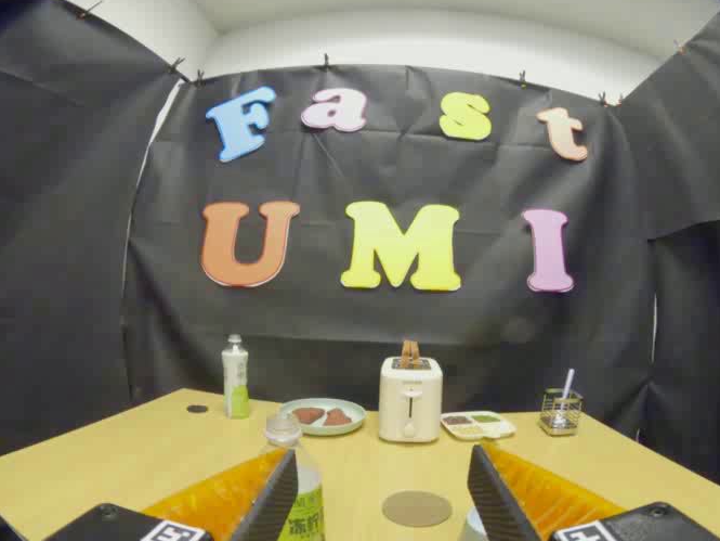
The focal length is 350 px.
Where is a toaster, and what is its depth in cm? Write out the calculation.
Position in the image: (410, 399)
Opposite edges: (379, 398), (441, 401)
Size in pixels = √((441 − 379)² + (401 − 398)²) = 62 px
Physical size ≈ 11.8 cm
Depth = focal length × physical size / size in pixels = 350 × 11.8 / 62 = 66.6 cm
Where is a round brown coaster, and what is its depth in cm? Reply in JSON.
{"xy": [417, 509], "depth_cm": 38.7}
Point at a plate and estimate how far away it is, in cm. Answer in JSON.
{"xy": [323, 416], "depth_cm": 74.3}
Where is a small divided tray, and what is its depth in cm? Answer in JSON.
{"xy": [478, 425], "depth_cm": 70.5}
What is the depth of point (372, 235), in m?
0.956
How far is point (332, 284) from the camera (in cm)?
94.0
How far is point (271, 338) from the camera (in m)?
0.920
